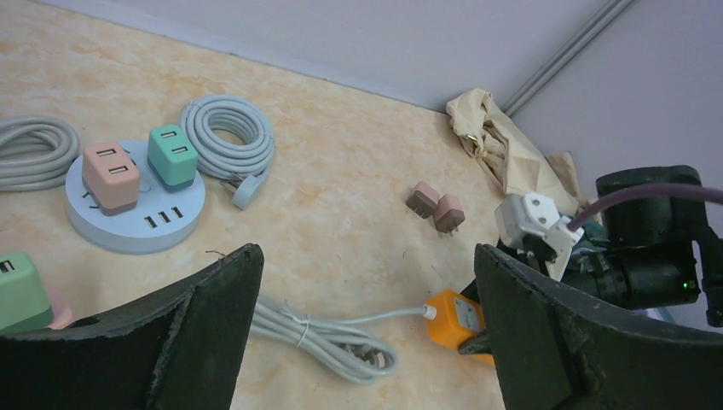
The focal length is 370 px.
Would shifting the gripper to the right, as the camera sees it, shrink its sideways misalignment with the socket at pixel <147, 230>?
No
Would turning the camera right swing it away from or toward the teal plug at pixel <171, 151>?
Away from
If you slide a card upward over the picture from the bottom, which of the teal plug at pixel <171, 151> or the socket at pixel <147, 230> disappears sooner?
The socket
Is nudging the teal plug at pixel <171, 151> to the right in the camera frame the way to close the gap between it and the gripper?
Yes
